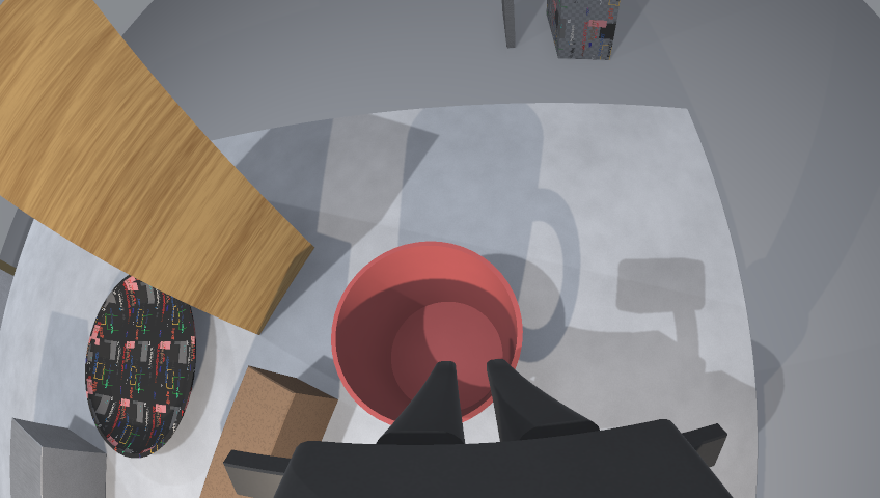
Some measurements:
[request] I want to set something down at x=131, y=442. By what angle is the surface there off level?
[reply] Approx. 34 degrees.
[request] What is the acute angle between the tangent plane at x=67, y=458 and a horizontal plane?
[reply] Approx. 90 degrees.
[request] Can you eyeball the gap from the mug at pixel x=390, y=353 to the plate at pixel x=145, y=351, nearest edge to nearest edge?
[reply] Approx. 150 mm.
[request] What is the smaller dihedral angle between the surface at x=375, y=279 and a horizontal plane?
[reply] Approx. 86 degrees.
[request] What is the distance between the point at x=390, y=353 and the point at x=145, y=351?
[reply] Approx. 239 mm.
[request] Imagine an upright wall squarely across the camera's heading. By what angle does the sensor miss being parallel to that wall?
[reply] Approx. 64 degrees.
